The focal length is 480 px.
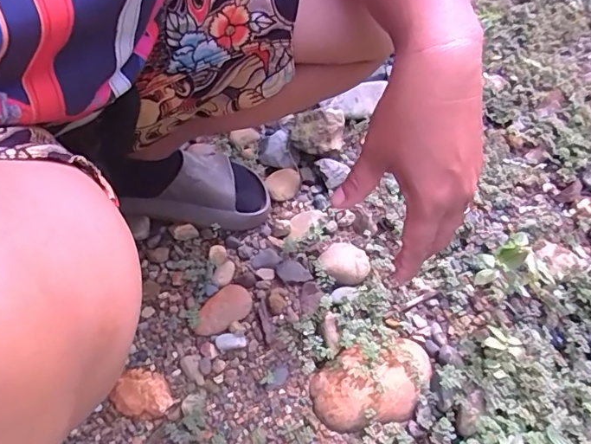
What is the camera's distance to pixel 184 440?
476 mm

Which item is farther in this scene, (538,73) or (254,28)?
(538,73)

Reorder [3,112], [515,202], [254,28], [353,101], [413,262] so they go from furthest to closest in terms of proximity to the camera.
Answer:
[353,101] → [515,202] → [254,28] → [413,262] → [3,112]

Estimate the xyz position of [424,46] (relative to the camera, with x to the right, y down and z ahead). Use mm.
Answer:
(70, -95, 258)

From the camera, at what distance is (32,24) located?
19.1 cm

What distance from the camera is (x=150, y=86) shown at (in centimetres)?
38.6

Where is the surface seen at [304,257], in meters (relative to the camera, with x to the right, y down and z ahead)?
(0.011, 0.044, 0.601)

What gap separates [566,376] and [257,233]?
1.264 feet

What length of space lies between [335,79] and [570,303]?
0.382 meters

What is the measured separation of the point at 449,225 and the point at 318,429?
0.943 ft

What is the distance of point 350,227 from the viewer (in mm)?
648

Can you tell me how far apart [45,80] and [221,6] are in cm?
17.5

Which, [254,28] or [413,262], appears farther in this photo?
[254,28]

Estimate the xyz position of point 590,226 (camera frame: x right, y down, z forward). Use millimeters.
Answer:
(385, 5, 624)

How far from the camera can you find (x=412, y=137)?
27.5 cm

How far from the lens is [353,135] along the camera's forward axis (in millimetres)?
745

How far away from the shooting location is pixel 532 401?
48.1 cm

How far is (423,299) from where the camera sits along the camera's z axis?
0.572 m

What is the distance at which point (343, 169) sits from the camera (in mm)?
666

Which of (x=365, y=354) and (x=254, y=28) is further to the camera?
(x=365, y=354)

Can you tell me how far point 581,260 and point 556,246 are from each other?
0.031 meters

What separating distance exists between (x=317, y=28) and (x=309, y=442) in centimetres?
38.1

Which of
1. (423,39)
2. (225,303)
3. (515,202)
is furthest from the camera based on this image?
(515,202)
